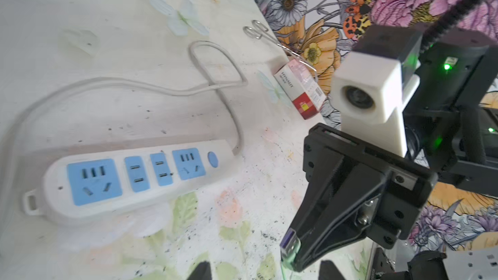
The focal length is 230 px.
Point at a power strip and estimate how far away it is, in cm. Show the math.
Position in the image: (95, 186)
Edges: (124, 149), (131, 209)
Apparent size = √((131 − 124)² + (209 − 149)²) = 60 px
Actual size ≈ 5.4 cm
Depth = focal length × actual size / apparent size = 230 × 5.4 / 60 = 20.7 cm
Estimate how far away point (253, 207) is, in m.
0.340
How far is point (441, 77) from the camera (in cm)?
19.2
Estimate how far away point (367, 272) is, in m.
0.491
